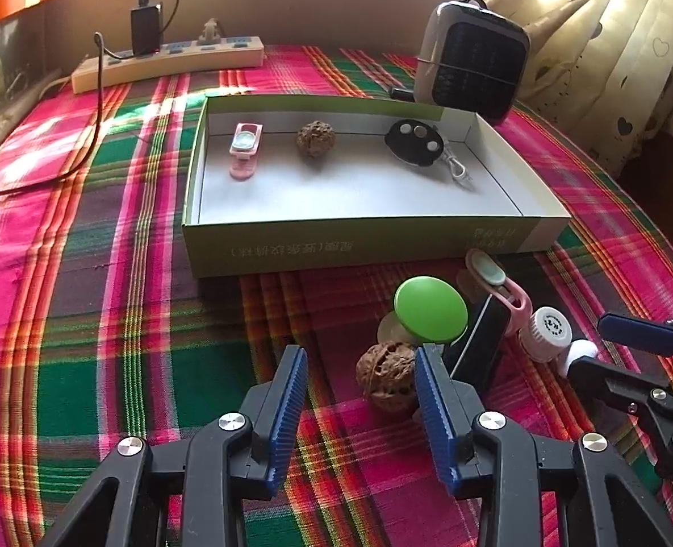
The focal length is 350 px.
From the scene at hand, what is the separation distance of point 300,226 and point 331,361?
0.062 meters

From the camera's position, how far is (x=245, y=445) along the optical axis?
2.95 inches

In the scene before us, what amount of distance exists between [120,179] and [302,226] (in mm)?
157

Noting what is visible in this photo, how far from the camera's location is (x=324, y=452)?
12.8 centimetres

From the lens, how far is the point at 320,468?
12.3 centimetres

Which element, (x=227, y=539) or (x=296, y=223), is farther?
(x=296, y=223)

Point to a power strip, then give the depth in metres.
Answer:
(168, 61), 0.330 metres

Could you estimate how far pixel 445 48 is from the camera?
282mm

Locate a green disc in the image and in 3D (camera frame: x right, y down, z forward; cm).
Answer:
(430, 313), at (3.9, 1.7, 14.2)

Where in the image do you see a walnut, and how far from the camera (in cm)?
(316, 137), 23.2 cm

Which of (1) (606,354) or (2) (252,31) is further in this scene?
(2) (252,31)

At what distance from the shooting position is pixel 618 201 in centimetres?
32.8

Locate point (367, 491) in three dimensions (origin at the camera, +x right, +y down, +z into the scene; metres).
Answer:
(0.011, 0.086, 0.119)

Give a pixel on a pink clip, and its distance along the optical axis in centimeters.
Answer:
[245,147], 20.8 centimeters

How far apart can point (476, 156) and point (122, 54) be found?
1.491 ft

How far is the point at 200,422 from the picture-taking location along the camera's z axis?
127 mm

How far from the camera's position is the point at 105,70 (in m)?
0.303

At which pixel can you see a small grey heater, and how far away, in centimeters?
(471, 61), 28.9 centimeters

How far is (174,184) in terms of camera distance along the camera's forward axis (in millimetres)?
214

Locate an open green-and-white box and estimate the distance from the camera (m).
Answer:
(377, 241), 0.175 m

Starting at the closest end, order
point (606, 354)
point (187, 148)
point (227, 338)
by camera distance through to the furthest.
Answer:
1. point (227, 338)
2. point (606, 354)
3. point (187, 148)

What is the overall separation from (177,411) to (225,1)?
58.2 centimetres

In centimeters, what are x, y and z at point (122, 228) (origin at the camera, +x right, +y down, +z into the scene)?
(-13.0, -2.6, 18.4)
